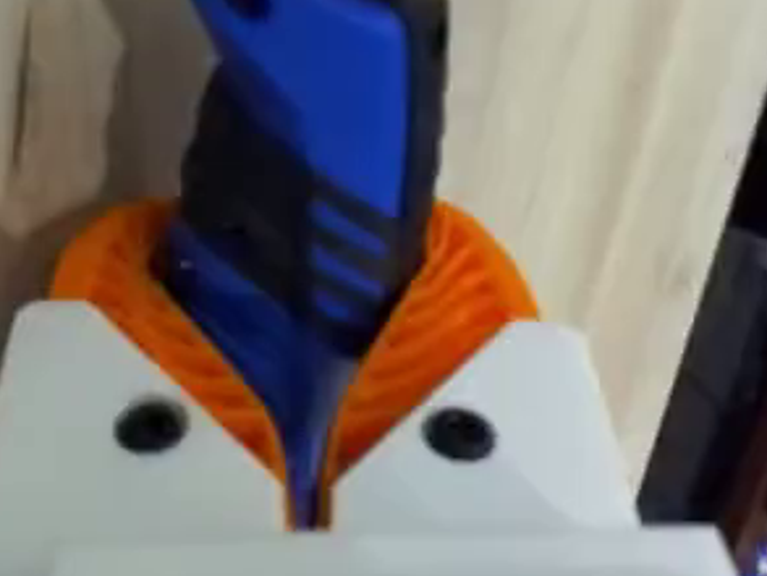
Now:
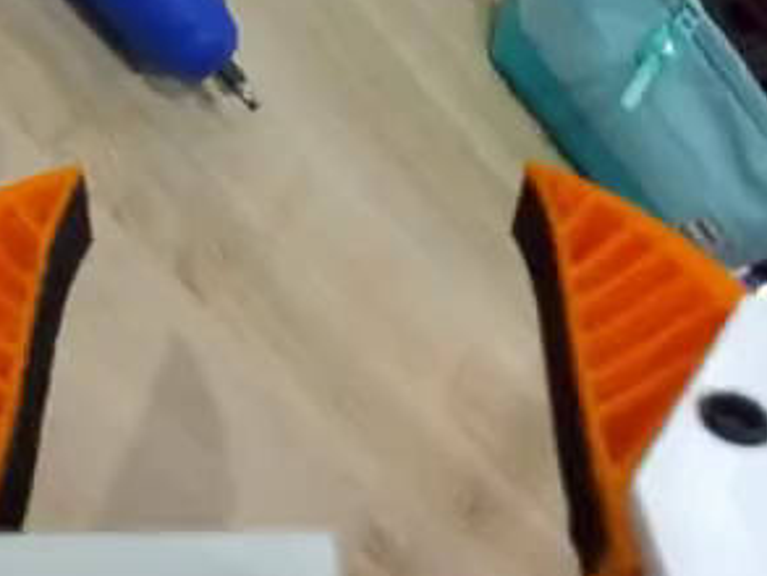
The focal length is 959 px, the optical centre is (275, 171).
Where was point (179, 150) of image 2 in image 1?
hidden
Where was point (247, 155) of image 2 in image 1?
hidden
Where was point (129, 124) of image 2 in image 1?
hidden
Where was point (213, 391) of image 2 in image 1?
hidden
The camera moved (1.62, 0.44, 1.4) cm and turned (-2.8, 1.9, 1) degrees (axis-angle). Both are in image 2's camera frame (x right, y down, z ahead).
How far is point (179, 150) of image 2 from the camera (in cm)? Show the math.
Same point in image 1: hidden, so can't triangulate
Depth by eye ~ 21.5 cm
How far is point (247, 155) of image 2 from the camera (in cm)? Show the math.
Same point in image 1: hidden, so can't triangulate
Depth by eye ~ 23.1 cm
